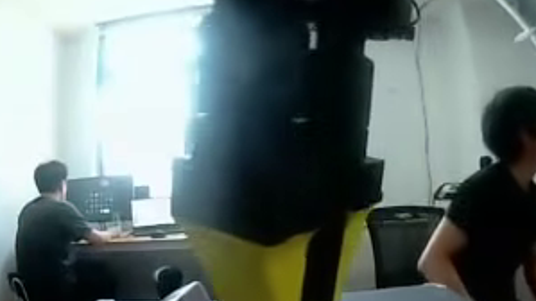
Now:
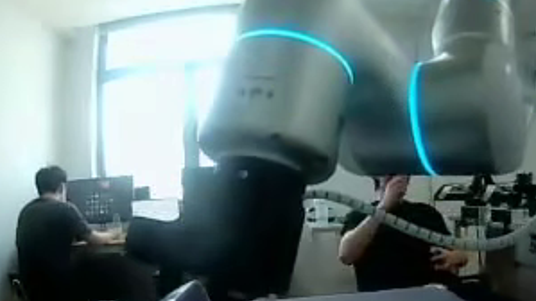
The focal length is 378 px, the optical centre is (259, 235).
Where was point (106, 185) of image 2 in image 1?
[106, 184]
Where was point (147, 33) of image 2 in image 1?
[147, 32]
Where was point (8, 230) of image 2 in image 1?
[7, 229]
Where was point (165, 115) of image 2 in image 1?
[165, 114]
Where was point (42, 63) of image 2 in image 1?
[41, 62]
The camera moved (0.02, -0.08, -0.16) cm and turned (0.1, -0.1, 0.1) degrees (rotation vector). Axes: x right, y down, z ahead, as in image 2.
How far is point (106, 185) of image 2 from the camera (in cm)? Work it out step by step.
Match in image 1: (106, 184)
Lens distortion: too large to triangulate
Estimated depth ≈ 248.7 cm
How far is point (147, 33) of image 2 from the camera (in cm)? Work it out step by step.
Match in image 1: (147, 32)
Lens distortion: too large to triangulate
Estimated depth ≈ 270.4 cm
